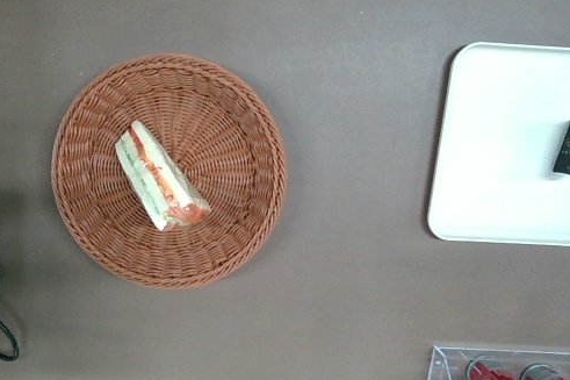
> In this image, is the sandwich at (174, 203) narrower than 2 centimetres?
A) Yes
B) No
B
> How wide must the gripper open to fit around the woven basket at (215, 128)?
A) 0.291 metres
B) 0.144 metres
A
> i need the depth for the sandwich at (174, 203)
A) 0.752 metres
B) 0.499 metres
B
